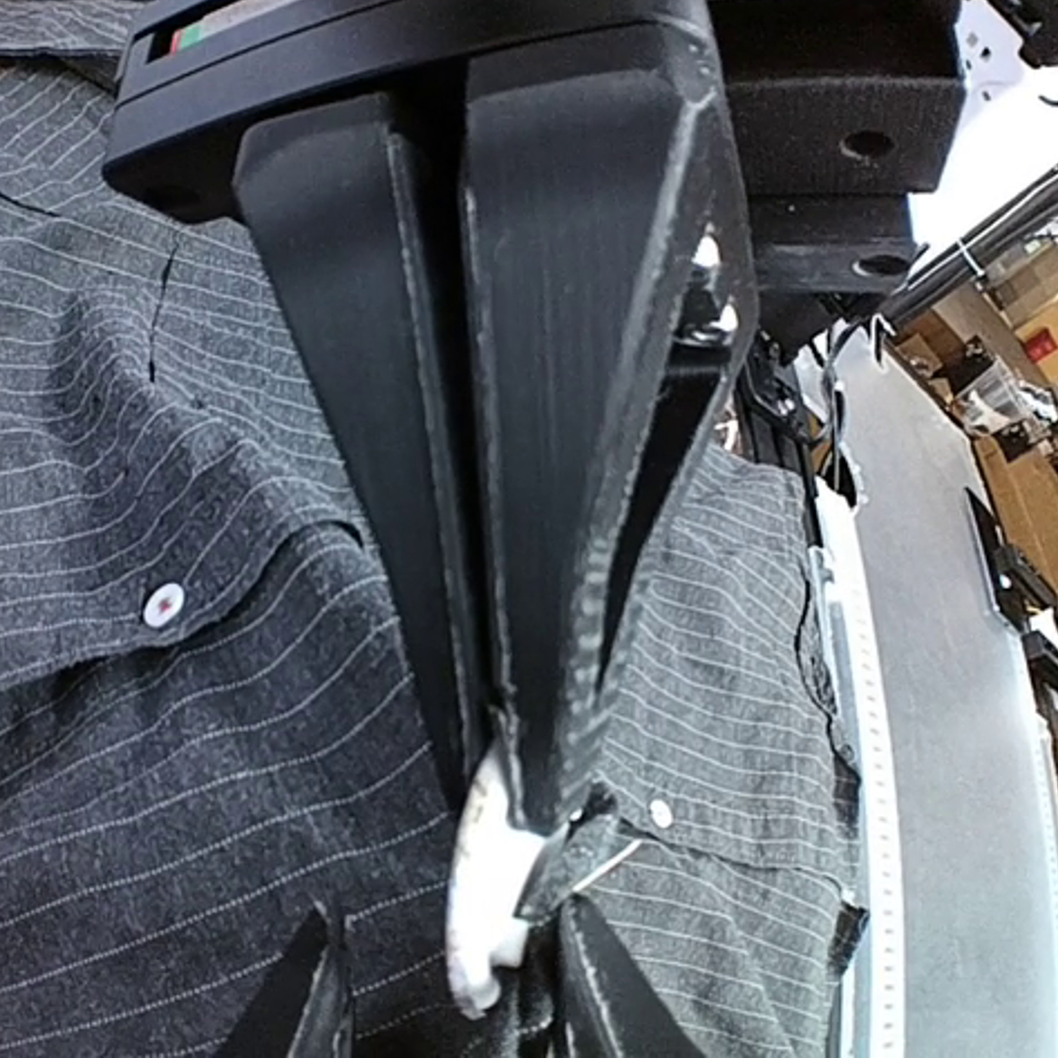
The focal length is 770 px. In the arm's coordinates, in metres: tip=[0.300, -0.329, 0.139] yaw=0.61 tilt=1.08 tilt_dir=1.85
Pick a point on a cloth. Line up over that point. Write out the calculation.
Cloth: pixel (30, 410)
Spot straight below the gripper: (453, 930)
Error right in the picture ≈ -0.083 m
Error up in the picture ≈ 0.143 m
Picture right, in the arm's axes = (cos(yaw), sin(yaw)) = (cos(0.61), sin(0.61)) = (0.820, 0.573)
Picture up, in the arm's axes = (-sin(yaw), cos(yaw)) = (-0.573, 0.820)
Move = error right × picture right + error up × picture up = -0.083 × (0.820, 0.573) + 0.143 × (-0.573, 0.820) = (-0.150, 0.070) m
New position = tip + move = (0.300, -0.329) + (-0.150, 0.070) = (0.150, -0.259) m
Length of the move = √((-0.150)² + 0.070²) = 0.166 m
Lined up before moving (within 0.02 m)? 0.166 ≥ 0.02, so no
